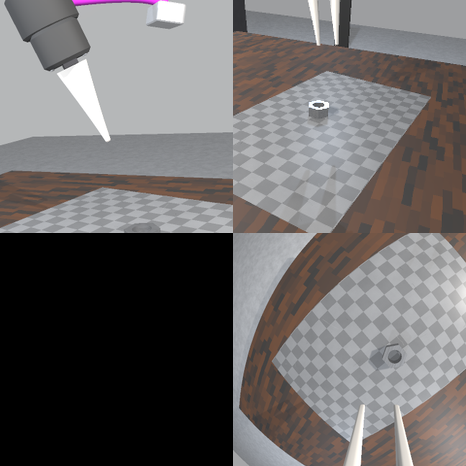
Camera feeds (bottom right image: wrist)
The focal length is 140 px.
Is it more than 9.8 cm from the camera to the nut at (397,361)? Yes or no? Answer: yes
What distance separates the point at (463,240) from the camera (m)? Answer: ~0.167 m
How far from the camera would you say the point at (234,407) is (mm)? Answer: ~1505 mm
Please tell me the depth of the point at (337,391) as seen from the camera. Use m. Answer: ~0.294 m
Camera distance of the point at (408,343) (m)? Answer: ~0.242 m
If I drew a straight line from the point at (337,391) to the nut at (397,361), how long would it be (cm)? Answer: ~14.2 cm
